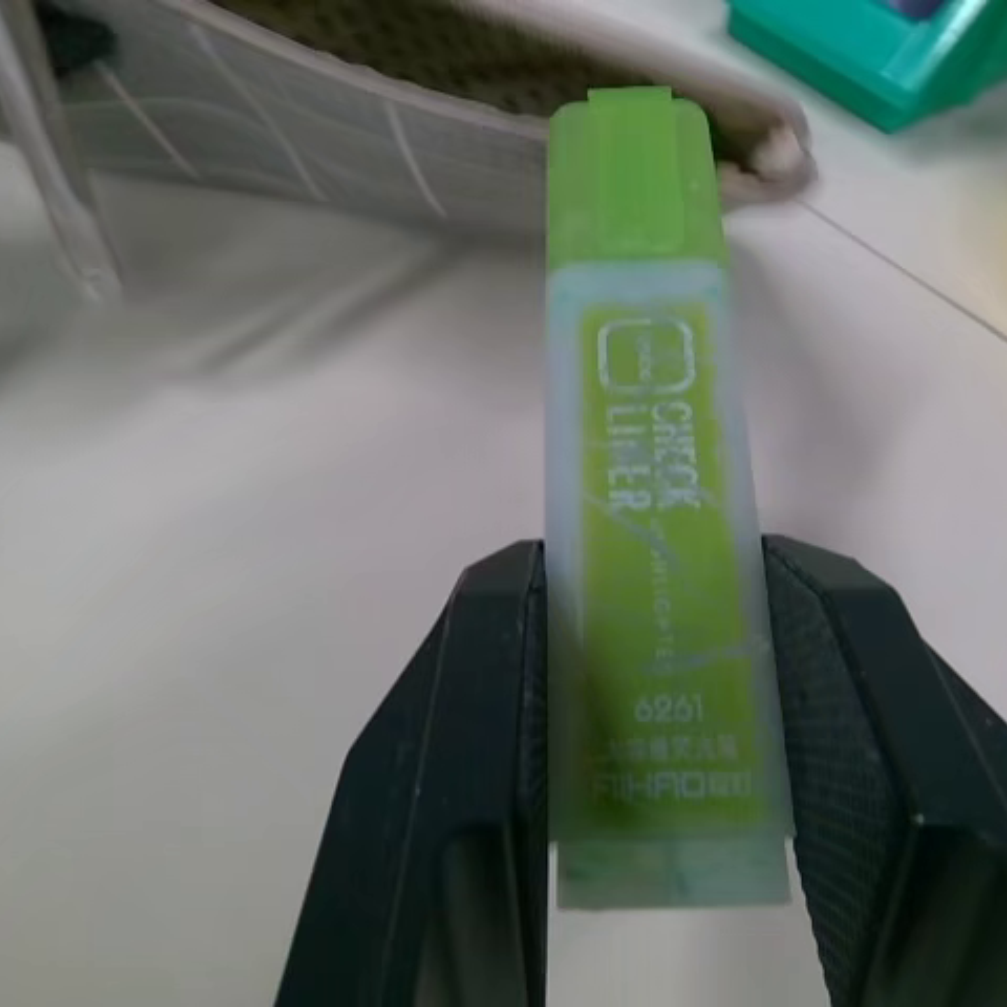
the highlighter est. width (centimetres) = 2.2
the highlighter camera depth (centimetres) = 8.5
